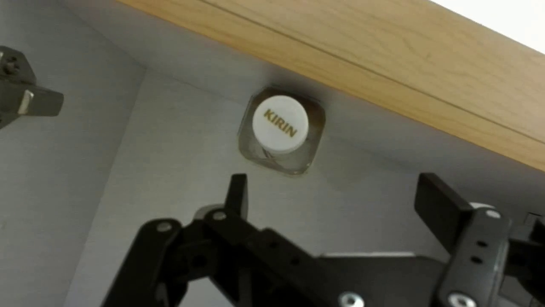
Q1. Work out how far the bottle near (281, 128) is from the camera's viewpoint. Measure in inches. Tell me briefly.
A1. Close to 6.4 inches.

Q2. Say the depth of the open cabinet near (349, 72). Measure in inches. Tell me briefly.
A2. That's 6.8 inches.

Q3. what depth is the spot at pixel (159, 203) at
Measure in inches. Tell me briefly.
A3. The depth is 17.5 inches.

